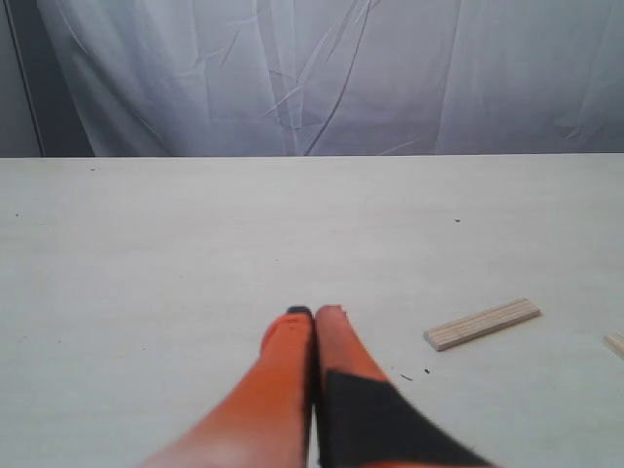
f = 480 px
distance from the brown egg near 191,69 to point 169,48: no brown egg in view
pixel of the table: 146,292
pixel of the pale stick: 483,325
